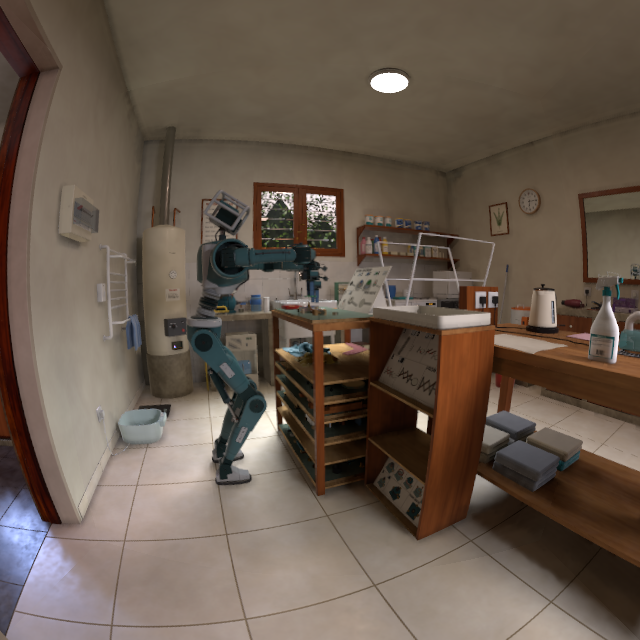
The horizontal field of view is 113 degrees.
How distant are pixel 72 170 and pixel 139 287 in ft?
6.523

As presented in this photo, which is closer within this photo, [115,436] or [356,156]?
[115,436]

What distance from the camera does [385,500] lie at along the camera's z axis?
1.374 meters

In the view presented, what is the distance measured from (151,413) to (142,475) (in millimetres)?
699

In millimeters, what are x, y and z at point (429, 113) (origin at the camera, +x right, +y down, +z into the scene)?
(1062, -2003, 2599)

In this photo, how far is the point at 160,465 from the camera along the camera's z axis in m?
1.649

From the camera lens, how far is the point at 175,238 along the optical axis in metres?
2.742

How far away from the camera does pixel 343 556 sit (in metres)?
1.033

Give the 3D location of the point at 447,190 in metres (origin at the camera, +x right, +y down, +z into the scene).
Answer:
(1.880, -1.910, 4.296)

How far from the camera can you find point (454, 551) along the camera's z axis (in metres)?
0.987

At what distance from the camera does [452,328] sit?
3.373ft

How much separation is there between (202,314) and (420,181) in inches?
149.07

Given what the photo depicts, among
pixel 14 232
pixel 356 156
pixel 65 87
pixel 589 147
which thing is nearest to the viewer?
pixel 14 232

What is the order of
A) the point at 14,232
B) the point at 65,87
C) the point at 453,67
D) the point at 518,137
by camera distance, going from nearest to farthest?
the point at 14,232, the point at 65,87, the point at 453,67, the point at 518,137

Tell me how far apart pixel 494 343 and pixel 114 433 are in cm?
231.1

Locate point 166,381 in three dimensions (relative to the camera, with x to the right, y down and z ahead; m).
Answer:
(-1.437, 0.576, 2.784)

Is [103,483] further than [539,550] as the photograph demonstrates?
Yes

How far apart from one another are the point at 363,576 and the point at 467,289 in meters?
1.359

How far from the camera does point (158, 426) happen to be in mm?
1940

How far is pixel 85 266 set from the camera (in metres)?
1.547

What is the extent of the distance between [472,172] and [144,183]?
407.6 centimetres

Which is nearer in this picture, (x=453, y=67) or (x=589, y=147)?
(x=453, y=67)

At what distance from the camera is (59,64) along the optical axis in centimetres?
76.4
